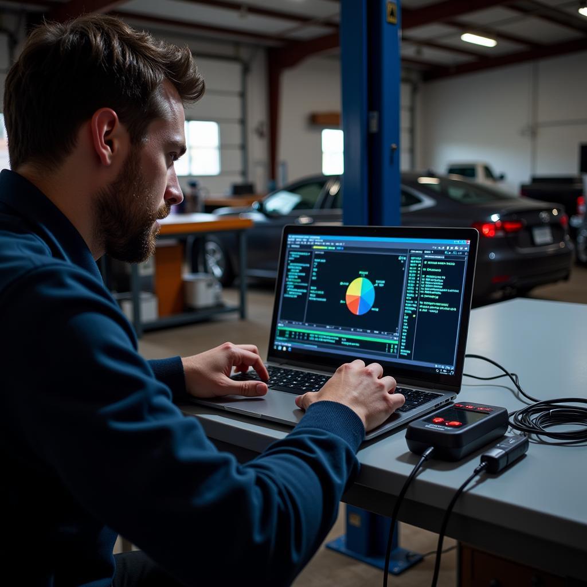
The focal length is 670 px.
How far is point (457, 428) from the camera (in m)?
0.97
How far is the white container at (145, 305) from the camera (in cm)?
561.9
